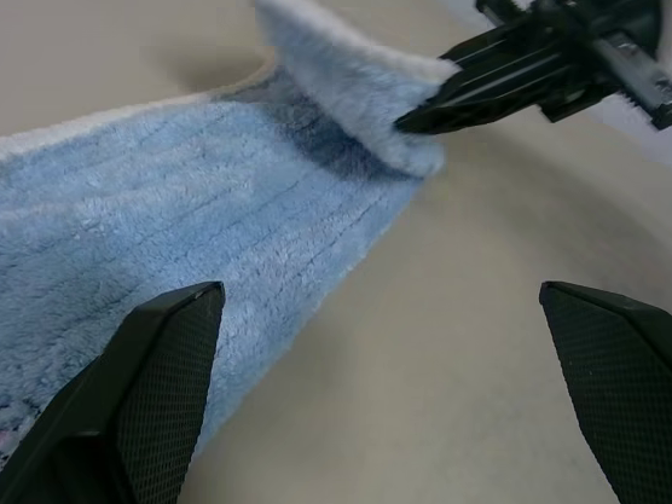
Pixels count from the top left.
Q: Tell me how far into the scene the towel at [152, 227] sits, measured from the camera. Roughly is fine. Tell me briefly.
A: Depth: 16 cm.
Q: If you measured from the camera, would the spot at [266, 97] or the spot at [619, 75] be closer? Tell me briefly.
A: The spot at [619, 75], it seems.
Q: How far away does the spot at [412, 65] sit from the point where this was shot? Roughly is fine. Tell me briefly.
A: About 19 cm from the camera.
